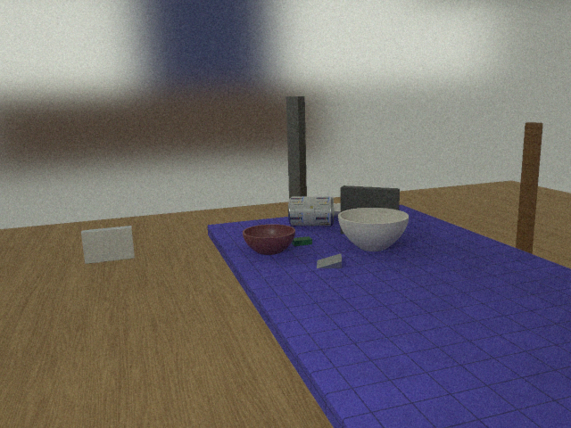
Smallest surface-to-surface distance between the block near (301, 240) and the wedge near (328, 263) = 10.9 cm
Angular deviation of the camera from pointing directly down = 77 degrees
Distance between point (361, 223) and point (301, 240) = 16.4 cm
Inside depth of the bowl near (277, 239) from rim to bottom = 4.3 cm
